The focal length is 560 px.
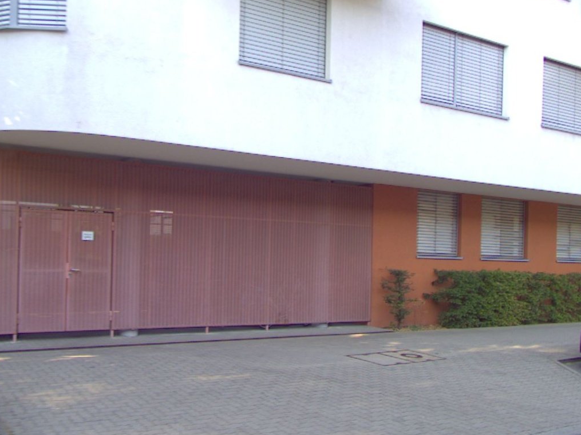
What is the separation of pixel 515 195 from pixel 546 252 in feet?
6.92

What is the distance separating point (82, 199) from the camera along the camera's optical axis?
920 cm

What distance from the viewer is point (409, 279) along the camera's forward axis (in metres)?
13.9

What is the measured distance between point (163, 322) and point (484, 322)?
26.3ft

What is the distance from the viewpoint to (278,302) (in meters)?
11.6

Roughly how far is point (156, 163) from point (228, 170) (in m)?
1.60

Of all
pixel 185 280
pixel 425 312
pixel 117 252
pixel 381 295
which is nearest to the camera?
pixel 117 252

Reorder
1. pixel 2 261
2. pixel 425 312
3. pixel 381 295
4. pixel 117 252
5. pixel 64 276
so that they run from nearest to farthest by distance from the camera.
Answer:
pixel 2 261
pixel 64 276
pixel 117 252
pixel 381 295
pixel 425 312

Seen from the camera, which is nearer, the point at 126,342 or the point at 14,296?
the point at 14,296

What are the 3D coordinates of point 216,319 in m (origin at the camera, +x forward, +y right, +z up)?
(10.68, -1.42, -1.88)

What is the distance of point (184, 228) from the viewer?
1032 cm

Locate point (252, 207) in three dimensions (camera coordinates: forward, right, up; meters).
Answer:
(11.30, -0.77, 0.20)

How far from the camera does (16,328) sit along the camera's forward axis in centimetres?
843

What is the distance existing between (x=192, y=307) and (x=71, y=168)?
3300 millimetres

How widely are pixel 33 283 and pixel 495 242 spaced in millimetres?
12039

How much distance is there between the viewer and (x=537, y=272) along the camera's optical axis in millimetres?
15599

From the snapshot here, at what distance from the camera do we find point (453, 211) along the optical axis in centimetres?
1505

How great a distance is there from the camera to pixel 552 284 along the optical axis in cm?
1600

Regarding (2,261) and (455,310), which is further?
(455,310)

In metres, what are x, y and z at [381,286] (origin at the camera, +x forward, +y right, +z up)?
(13.32, 2.02, -1.52)

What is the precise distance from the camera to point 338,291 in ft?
41.2

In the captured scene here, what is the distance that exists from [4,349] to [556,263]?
49.6 ft

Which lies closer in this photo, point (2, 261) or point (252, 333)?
point (2, 261)
